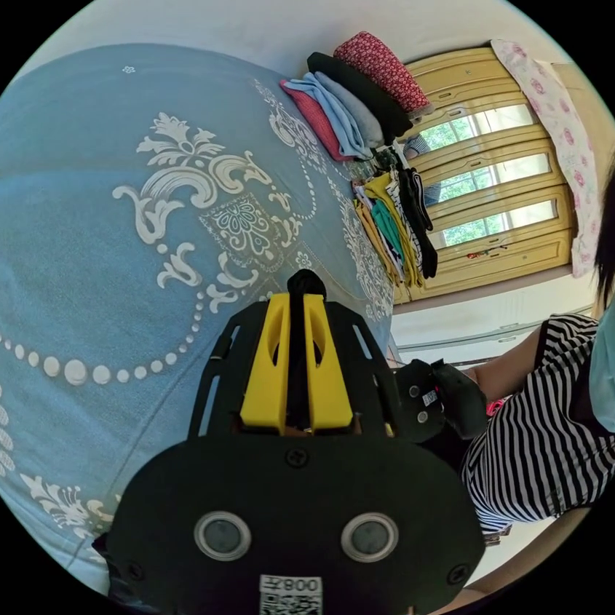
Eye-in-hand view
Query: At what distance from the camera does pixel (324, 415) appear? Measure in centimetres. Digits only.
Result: 6.4
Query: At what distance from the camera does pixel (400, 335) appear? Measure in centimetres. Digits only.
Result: 245.2
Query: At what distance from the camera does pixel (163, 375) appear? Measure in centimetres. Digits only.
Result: 15.7
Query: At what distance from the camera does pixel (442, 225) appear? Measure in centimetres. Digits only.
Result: 146.6
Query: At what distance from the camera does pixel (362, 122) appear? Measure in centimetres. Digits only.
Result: 51.2
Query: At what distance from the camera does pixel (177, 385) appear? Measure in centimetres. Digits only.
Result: 16.6
